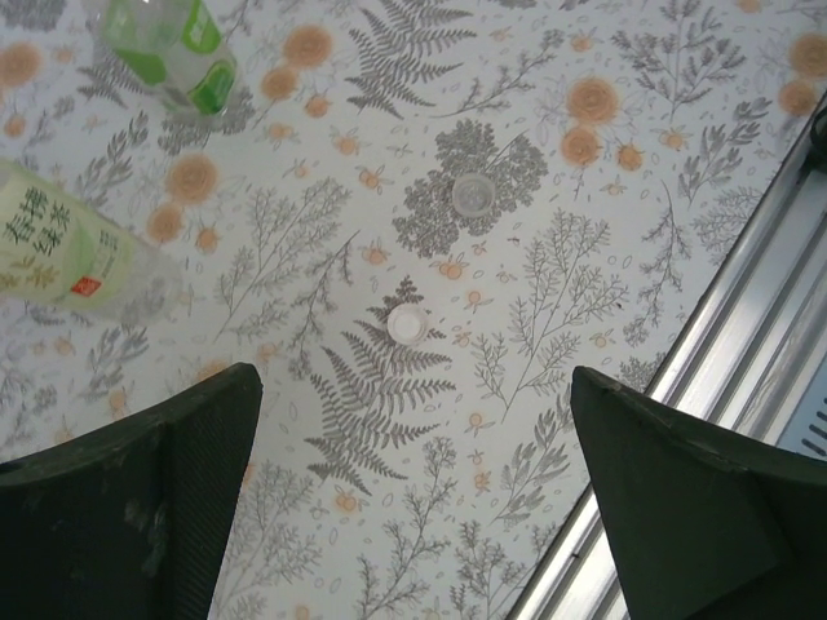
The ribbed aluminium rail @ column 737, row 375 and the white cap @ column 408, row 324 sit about 9.4 inches from each other.
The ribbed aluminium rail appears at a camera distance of 14.2 inches.
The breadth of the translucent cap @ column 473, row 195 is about 1.3 inches.
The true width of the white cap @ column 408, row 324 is 1.1 inches.
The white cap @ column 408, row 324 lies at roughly 14.5 inches from the camera.
